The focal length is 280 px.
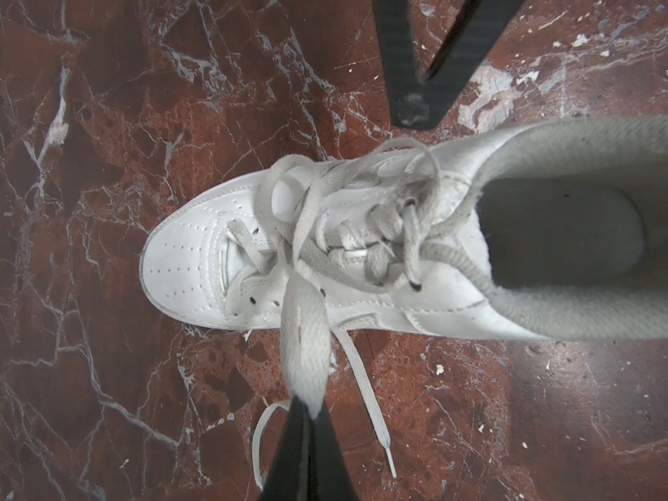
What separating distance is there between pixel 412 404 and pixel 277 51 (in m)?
0.256

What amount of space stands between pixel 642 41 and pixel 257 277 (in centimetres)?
25.2

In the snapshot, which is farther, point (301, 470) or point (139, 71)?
point (139, 71)

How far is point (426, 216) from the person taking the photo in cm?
9.1

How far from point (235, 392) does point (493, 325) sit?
7.66 inches

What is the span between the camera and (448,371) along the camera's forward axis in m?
0.194

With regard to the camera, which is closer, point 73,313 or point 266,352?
point 266,352

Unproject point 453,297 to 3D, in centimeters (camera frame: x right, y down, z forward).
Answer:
(3.6, 1.3, 8.9)

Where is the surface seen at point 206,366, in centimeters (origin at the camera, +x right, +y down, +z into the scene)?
(-10.3, 8.7, 21.7)

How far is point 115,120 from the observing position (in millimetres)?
225

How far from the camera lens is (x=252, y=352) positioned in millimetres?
212

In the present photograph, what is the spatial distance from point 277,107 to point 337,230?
0.469ft

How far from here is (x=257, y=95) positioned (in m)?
0.208

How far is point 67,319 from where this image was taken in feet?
0.768

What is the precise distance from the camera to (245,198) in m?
0.154

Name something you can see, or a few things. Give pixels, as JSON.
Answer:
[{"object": "lace strand", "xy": [303, 338]}]

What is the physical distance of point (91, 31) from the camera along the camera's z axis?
8.90 inches

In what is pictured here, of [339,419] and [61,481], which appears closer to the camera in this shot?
[339,419]
